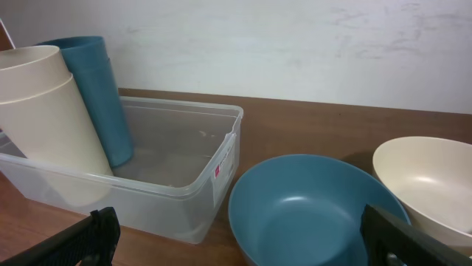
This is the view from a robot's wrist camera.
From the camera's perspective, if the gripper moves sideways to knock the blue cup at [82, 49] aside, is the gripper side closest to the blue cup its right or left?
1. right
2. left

2.

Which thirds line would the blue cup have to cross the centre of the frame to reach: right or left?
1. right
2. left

1.

